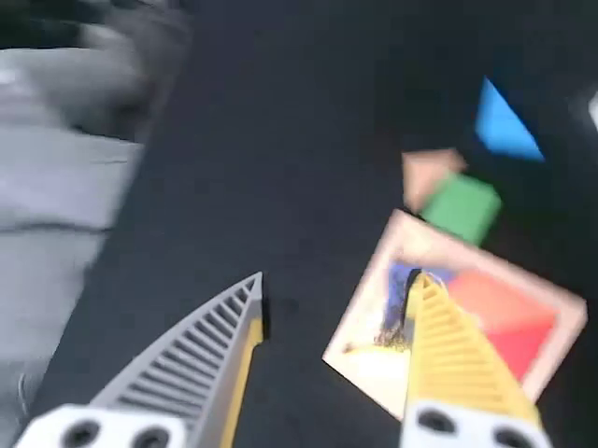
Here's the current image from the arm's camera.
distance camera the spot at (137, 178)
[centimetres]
40.6

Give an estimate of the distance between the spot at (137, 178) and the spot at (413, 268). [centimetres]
26.6

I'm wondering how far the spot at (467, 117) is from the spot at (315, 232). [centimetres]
13.4

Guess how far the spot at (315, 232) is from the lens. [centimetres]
32.7

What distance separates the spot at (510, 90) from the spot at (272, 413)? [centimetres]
28.4

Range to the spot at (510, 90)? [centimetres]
27.7

